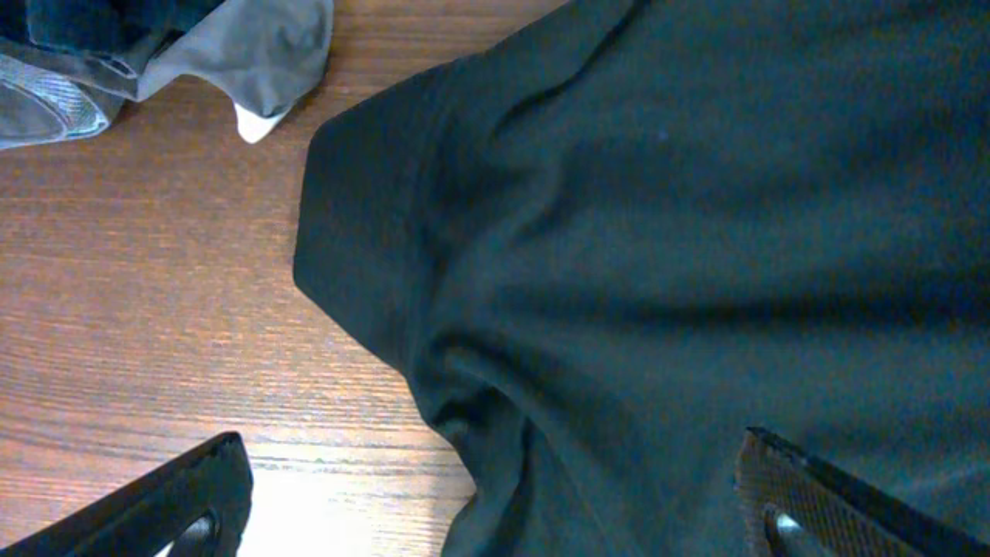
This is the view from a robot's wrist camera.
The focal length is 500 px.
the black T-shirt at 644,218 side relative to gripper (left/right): right
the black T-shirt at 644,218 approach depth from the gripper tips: 12.1 cm
